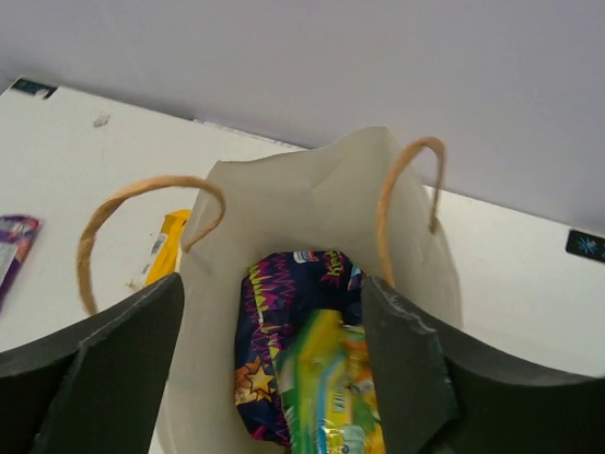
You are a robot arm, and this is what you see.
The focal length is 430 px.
Determine how far the end effector tips are from the dark blue-purple chip bag near column 288, row 286. Spell it out.
Eighteen centimetres.

